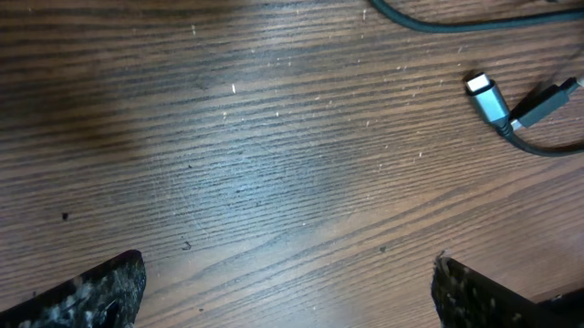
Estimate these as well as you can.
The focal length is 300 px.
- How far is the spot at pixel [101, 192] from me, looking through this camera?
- 11.6 centimetres.
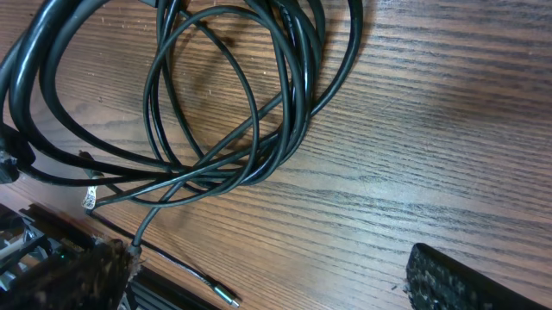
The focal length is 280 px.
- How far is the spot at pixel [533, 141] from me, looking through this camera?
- 11.1 centimetres.
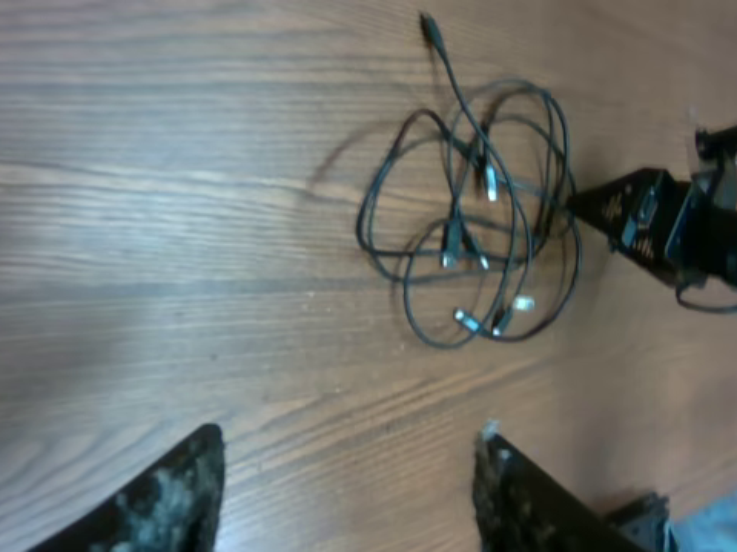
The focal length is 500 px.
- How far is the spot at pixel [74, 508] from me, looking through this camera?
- 29.8 centimetres.
